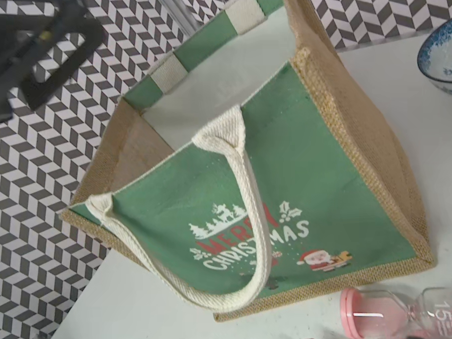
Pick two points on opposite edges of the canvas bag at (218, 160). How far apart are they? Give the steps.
Physical size ≈ 30.2 cm
Opposite edges: (159, 61), (302, 299)
Size in the image = √((302 - 159)² + (299 - 61)²) = 278 px
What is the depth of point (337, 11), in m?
0.59
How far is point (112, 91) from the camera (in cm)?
75.0
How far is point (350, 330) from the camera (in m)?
0.29
